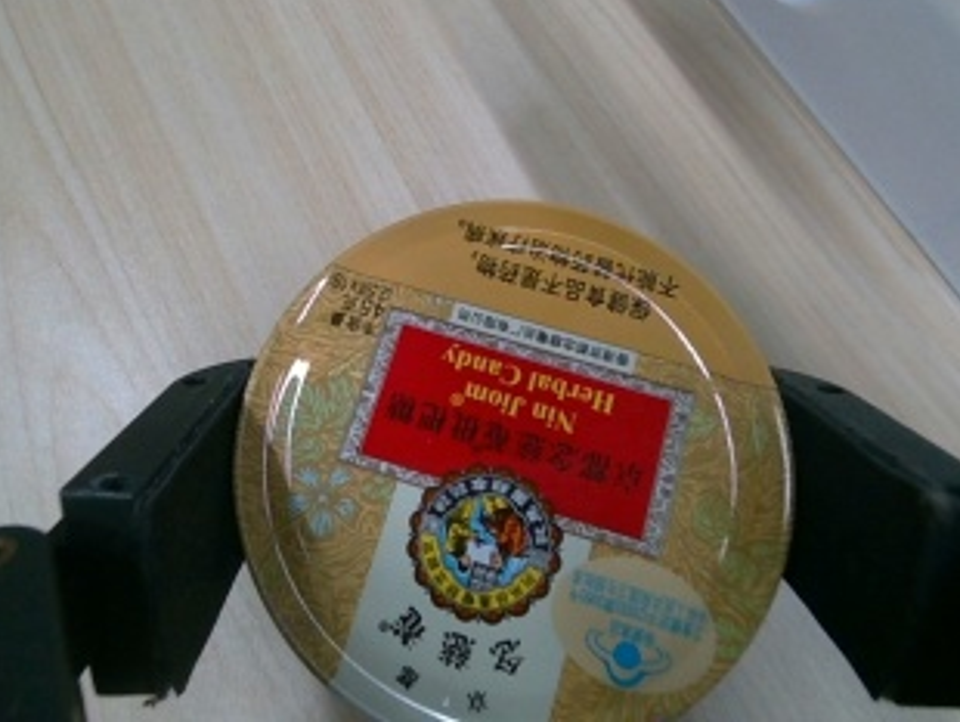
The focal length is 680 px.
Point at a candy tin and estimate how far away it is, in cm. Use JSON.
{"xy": [512, 447], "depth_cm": 7.8}
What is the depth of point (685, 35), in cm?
15.4
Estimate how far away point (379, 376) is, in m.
0.081
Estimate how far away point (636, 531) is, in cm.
7.6
